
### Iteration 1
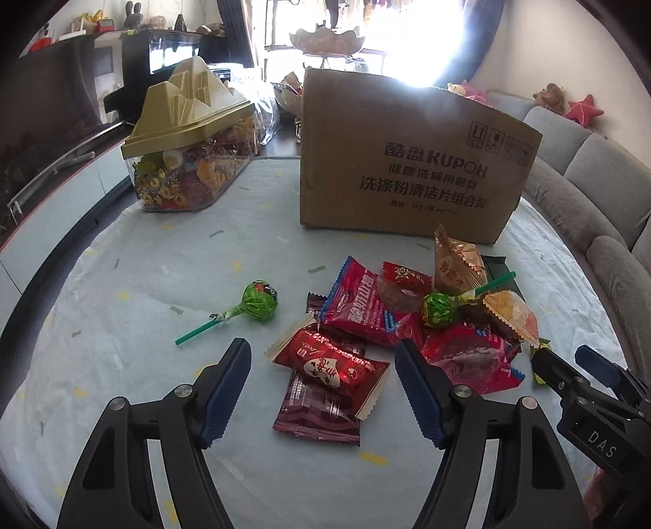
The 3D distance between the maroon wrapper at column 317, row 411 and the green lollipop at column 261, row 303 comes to 7.5 centimeters.

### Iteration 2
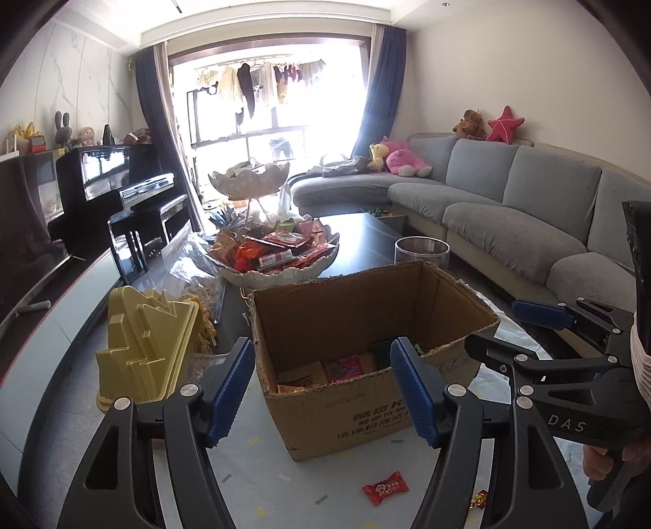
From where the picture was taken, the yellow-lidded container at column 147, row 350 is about 22.1 centimeters away.
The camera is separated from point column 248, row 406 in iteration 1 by 12.5 centimeters.
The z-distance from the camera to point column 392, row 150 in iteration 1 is 17.8 centimeters.
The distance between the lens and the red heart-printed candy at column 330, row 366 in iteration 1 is 11.9 centimeters.
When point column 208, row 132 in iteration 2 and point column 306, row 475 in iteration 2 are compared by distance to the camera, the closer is point column 306, row 475 in iteration 2.
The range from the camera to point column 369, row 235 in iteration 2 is 83.8 centimeters.
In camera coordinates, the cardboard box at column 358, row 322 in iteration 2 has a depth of 33.4 centimeters.
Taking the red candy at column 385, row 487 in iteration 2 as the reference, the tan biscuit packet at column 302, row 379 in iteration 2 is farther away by 13.3 centimeters.
